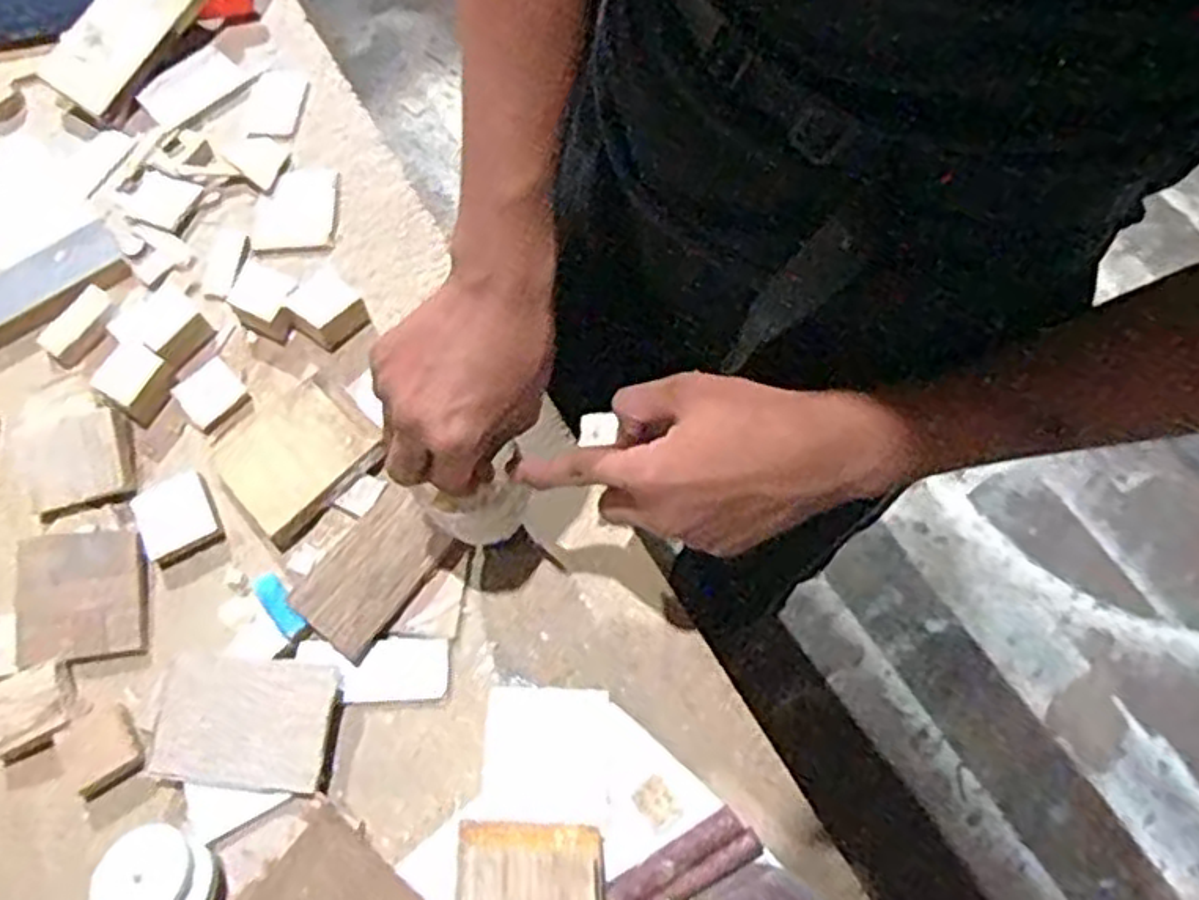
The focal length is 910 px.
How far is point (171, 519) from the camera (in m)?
0.60
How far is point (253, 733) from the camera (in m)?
0.54
